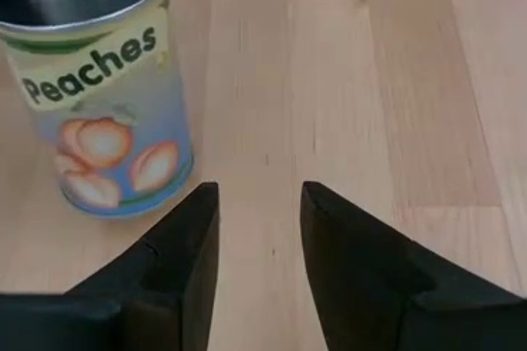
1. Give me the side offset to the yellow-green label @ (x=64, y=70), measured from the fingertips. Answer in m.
Probably 0.062 m to the left.
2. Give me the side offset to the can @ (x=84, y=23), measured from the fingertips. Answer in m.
Probably 0.052 m to the left.
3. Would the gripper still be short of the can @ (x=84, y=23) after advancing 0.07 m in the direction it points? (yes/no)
no
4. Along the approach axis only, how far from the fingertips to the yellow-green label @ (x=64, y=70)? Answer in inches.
Approx. 2.2 in.
